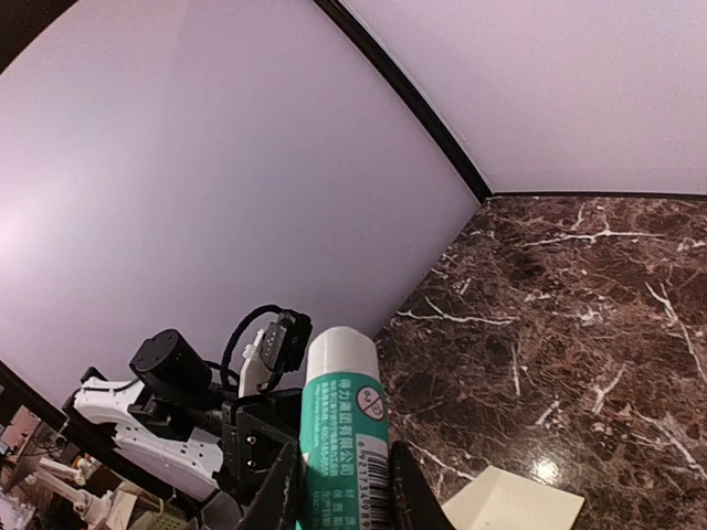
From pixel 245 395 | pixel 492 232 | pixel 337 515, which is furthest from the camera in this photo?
pixel 492 232

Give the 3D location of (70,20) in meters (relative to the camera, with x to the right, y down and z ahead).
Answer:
(-0.531, -0.477, 0.494)

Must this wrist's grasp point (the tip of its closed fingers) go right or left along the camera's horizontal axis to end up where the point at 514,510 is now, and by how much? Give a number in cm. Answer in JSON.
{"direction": "right", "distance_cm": 18.5}

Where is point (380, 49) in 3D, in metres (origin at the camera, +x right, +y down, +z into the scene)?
(0.082, -0.472, 0.731)

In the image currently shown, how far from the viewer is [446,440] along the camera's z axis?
1.524 feet

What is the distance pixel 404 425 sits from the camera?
536 millimetres

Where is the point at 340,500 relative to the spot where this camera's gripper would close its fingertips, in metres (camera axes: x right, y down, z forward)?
(-0.001, 0.000, -0.021)

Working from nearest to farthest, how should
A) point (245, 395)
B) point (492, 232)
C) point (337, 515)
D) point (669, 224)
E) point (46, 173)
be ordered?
point (337, 515) → point (245, 395) → point (669, 224) → point (46, 173) → point (492, 232)

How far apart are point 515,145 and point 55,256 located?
911mm

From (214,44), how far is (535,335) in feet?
2.475

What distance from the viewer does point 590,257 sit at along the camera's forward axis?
0.494 m

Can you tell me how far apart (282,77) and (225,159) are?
202 mm

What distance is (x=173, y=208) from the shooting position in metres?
0.637

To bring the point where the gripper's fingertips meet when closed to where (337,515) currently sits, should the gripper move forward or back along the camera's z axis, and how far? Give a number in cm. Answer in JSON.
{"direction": "back", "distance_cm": 2.4}

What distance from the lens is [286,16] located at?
668mm

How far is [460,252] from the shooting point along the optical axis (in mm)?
768

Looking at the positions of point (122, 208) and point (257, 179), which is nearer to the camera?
point (122, 208)

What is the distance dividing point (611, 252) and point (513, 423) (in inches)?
11.54

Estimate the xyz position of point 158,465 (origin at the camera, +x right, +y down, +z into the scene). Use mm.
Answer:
(-398, 430, 672)

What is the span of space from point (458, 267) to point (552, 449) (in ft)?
1.422

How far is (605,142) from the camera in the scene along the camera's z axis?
0.502 meters

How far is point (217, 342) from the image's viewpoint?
69.4 cm

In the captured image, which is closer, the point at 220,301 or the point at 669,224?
the point at 669,224

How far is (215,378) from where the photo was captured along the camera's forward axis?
1.520 feet

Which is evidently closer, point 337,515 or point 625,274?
point 337,515

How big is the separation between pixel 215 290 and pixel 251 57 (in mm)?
461

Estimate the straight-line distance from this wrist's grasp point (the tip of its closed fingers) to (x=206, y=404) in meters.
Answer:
0.293
